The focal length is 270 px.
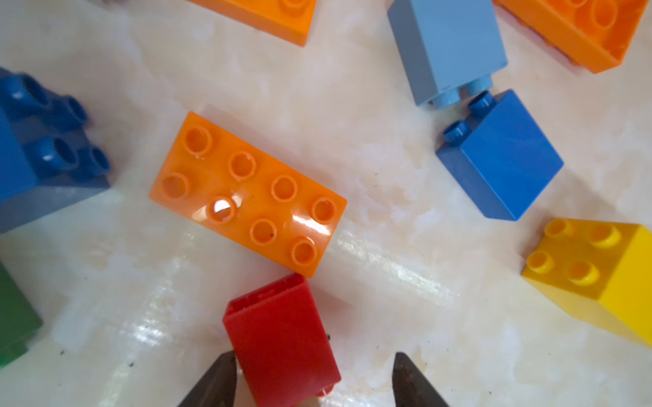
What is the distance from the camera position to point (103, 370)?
9.7 cm

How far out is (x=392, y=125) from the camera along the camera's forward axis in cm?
11.7

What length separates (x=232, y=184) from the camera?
9.4 centimetres

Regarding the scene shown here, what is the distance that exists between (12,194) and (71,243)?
3.7cm

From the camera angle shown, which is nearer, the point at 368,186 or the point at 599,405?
the point at 368,186

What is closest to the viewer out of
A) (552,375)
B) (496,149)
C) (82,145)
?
(82,145)

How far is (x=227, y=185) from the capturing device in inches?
3.67

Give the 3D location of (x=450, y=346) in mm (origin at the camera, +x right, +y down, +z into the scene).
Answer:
(58, 63, 126)

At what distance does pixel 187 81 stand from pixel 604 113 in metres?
0.19

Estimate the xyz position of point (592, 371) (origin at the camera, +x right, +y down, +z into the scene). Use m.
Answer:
(0.137, 0.082, 0.143)

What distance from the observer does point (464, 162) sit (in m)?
0.11

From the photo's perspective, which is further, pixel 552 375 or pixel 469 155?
pixel 552 375

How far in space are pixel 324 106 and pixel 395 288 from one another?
7.9 centimetres

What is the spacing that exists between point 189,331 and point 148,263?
0.03 m

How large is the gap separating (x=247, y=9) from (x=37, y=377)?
14.6 centimetres

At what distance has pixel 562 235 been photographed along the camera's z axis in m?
0.12

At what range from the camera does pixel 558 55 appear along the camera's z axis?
0.436ft

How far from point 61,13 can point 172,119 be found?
4.8cm

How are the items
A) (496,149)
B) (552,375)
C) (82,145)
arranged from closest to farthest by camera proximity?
(82,145) → (496,149) → (552,375)

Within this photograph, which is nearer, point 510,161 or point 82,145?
point 82,145

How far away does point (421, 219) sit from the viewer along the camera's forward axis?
0.12 metres

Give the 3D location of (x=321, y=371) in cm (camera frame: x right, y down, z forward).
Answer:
(-0.2, 5.3, 8.9)

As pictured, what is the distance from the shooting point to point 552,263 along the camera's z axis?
121mm
